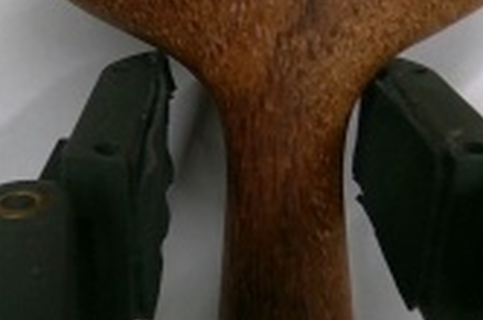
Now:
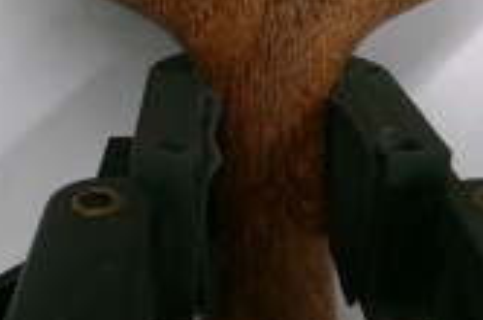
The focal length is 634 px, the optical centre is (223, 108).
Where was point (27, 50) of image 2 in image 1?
[53, 79]
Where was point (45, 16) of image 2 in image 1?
[70, 45]
